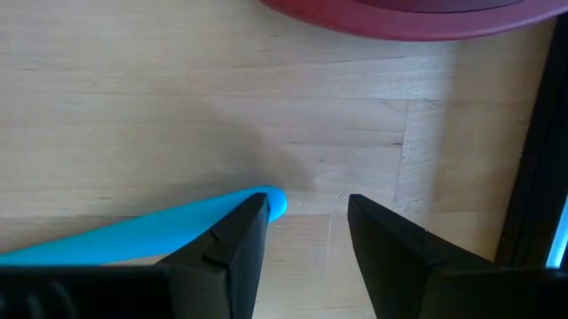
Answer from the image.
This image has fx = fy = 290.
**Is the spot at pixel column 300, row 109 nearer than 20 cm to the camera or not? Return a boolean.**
True

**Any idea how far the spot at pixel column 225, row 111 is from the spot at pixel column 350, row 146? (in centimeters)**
4.6 cm

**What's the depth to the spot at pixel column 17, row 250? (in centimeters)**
10.5 cm

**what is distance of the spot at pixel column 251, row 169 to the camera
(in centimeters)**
10.5 cm

